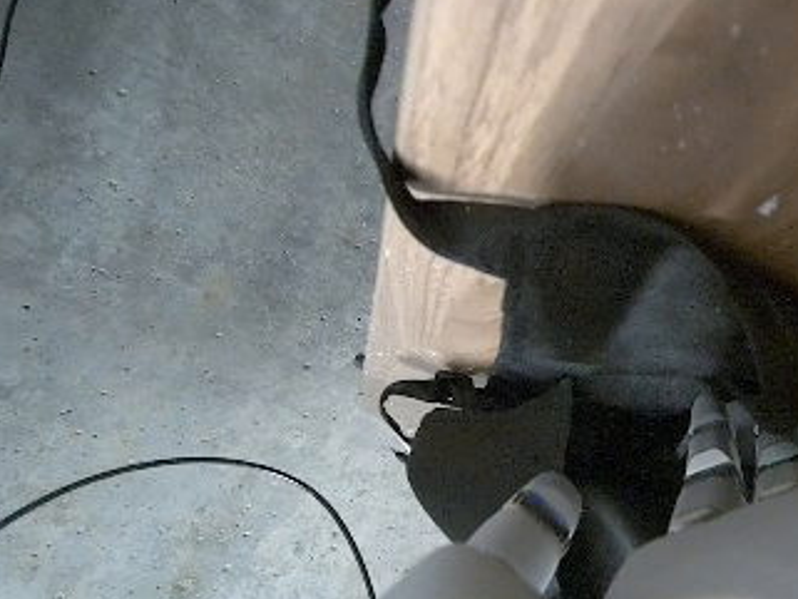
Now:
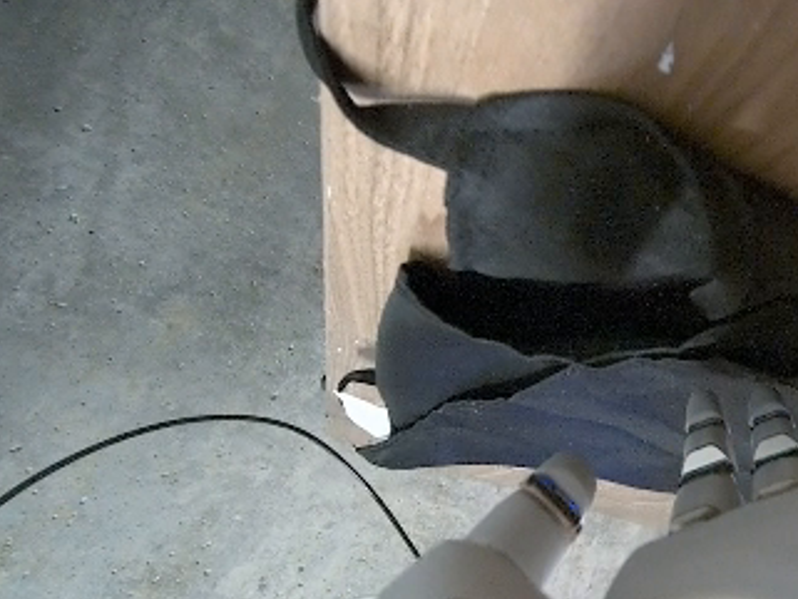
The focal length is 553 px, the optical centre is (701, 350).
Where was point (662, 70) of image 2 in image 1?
[761, 213]
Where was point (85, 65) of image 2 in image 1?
[119, 27]
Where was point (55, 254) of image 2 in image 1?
[96, 221]
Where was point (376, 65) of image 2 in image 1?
[453, 174]
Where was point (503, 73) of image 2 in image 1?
[586, 193]
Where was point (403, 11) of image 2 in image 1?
[490, 138]
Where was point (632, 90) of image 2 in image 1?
[723, 222]
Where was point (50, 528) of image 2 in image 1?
[100, 488]
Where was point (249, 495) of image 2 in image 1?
[285, 462]
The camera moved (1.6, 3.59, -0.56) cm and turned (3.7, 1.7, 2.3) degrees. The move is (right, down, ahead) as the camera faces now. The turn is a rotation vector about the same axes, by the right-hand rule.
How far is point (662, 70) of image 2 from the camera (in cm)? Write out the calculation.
Same point in image 1: (761, 213)
Lens distortion: small, but non-square pixels can throw off triangulation
Depth ≈ 11.6 cm
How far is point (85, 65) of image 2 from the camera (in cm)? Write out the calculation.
Same point in image 1: (119, 27)
Lens distortion: small, but non-square pixels can throw off triangulation
Depth ≈ 76.9 cm
